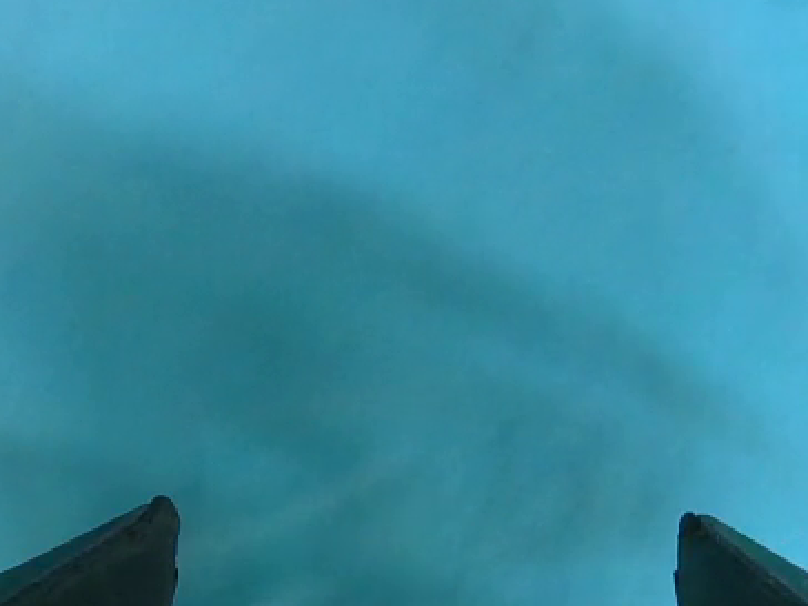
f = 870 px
The side offset from the fingertips to the fabric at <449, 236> works out to 0.3 centimetres right.
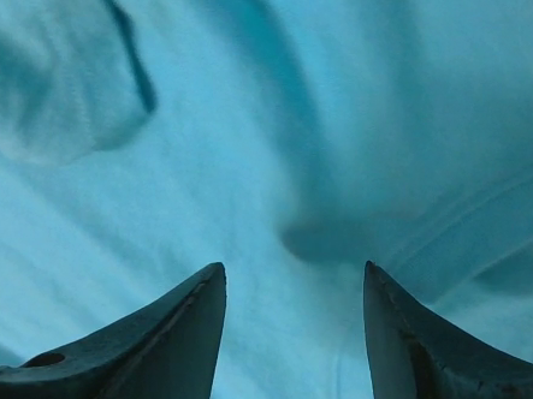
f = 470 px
The side offset from the fingertips to the cloth at <389, 99> works out to 2.8 centimetres right.
